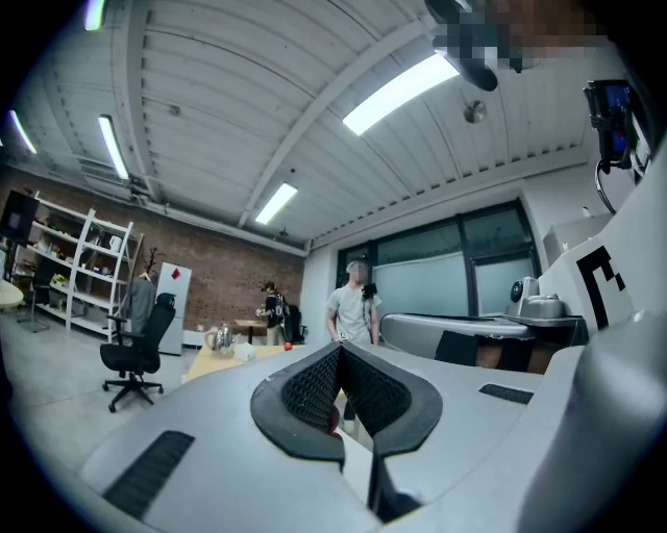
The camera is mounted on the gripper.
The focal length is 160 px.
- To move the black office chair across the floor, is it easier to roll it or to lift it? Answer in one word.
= Roll
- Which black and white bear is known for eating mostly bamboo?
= The giant panda
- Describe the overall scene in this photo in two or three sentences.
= A wide-angle view shows a workshop-like room with a ribbed white ceiling, long bright lights and a brick wall. A silvery gripper with dark, textured jaws fills the foreground, with a table, a black office chair and white shelves beyond it. Some people are standing further back, near the windows and the brick wall.
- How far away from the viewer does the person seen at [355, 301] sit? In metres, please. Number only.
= 1.46
